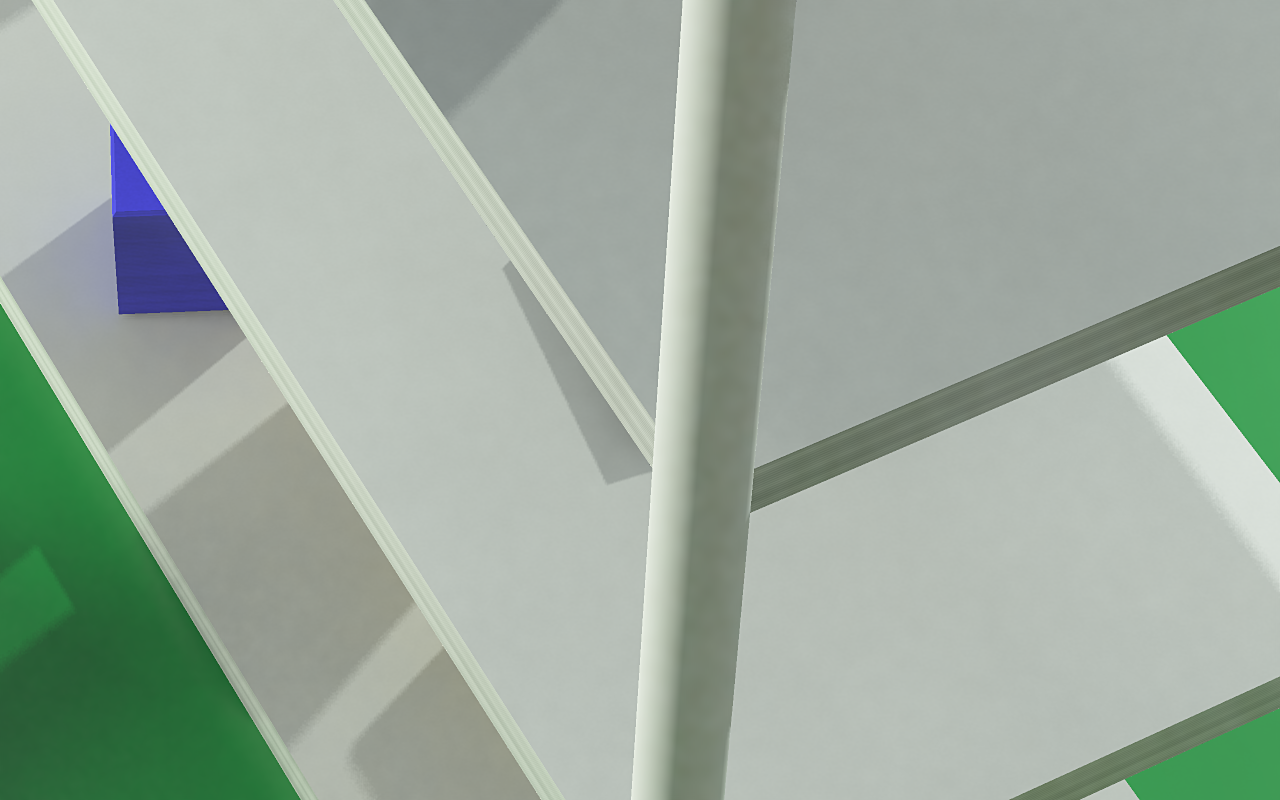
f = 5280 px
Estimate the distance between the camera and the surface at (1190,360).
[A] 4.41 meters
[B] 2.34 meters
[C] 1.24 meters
C
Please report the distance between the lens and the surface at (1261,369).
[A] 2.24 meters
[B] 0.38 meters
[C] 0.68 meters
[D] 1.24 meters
D
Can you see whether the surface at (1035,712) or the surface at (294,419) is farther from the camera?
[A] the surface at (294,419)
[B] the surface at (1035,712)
A
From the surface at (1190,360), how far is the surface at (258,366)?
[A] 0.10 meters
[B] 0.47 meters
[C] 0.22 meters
C
